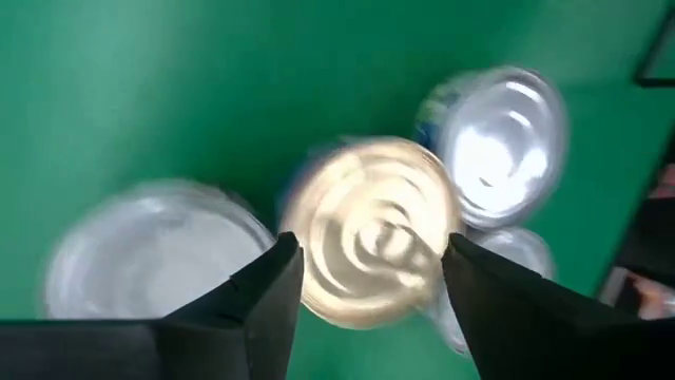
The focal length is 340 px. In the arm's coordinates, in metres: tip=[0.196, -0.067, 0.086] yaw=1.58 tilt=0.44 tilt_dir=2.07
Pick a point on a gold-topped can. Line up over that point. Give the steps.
Gold-topped can: pixel (368, 228)
Going straight down, the gripper lands at: (348, 238)
Offset right in the picture ≈ 0.008 m
Offset up in the picture ≈ 0.003 m
Picture right, in the arm's axes = (cos(yaw), sin(yaw)) = (cos(1.58), sin(1.58)) = (-0.009, 1.000)
Picture up, in the arm's axes = (-sin(yaw), cos(yaw)) = (-1.000, -0.009)
Move = offset right × picture right + offset up × picture up = 0.008 × (-0.009, 1.000) + 0.003 × (-1.000, -0.009) = (-0.003, 0.008) m
New position = tip + move = (0.196, -0.067) + (-0.003, 0.008) = (0.193, -0.059) m
Distance to move = √((-0.003)² + 0.008²) = 0.009 m
Lined up before moving (within 0.02 m)? 0.009 < 0.02, so yes
